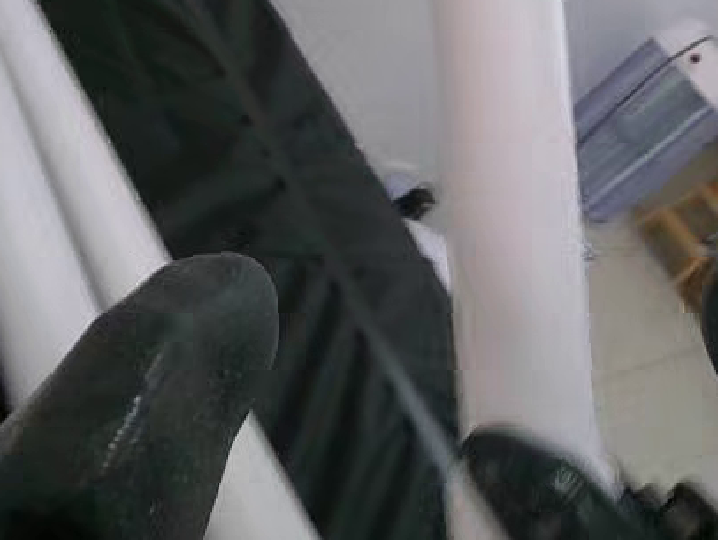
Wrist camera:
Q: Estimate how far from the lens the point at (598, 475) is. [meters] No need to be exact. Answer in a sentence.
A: The point at (598, 475) appears at a camera distance of 0.19 m.
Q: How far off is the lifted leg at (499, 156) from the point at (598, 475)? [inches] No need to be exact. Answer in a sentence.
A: Measured point to point, the point at (598, 475) and the lifted leg at (499, 156) are 4 in apart.
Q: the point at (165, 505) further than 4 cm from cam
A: Yes.
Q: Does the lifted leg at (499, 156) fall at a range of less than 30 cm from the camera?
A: Yes.
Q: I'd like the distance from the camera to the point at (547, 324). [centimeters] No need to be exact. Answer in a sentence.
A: In camera coordinates, the point at (547, 324) has a depth of 20 cm.
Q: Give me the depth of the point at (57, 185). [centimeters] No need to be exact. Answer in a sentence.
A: Relative to the camera, the point at (57, 185) sits at a depth of 28 cm.
